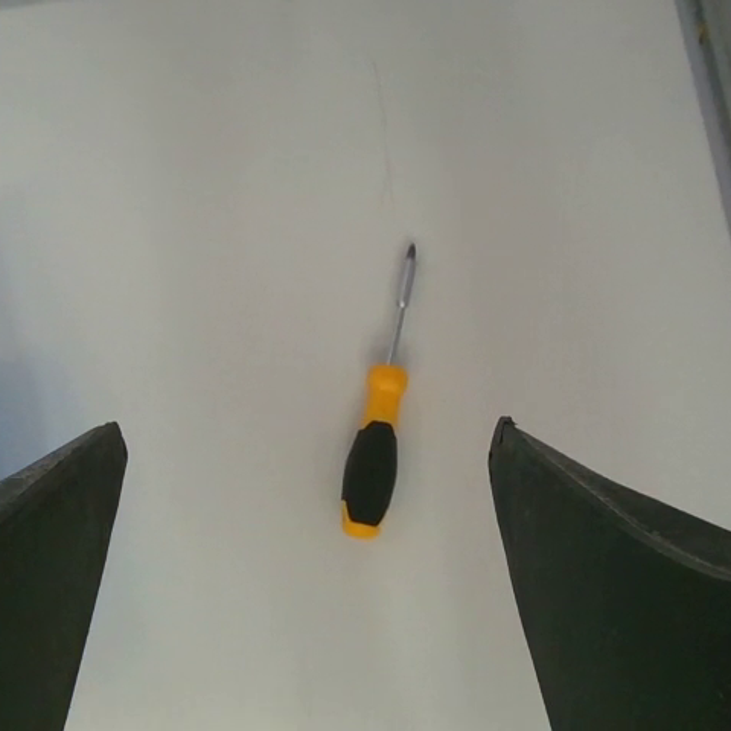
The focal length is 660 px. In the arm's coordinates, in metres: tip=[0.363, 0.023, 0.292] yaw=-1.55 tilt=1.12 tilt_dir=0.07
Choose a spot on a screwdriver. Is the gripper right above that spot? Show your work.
Screwdriver: at (370, 460)
Spot straight below the gripper: (345, 485)
Offset right in the picture ≈ 0.016 m
Offset up in the picture ≈ 0.015 m
Picture right, in the arm's axes = (cos(yaw), sin(yaw)) = (cos(-1.55), sin(-1.55)) = (0.021, -1.000)
Picture up, in the arm's axes = (-sin(yaw), cos(yaw)) = (1.000, 0.021)
Move = offset right · picture right + offset up · picture up = 0.016 · (0.021, -1.000) + 0.015 · (1.000, 0.021) = (0.015, -0.016) m
Goal = tip + move = (0.363, 0.023) + (0.015, -0.016) = (0.378, 0.007) m
Length of the move = √(0.015² + (-0.016)²) = 0.022 m
Lined up (within 0.02 m)? 0.022 ≥ 0.02, so no
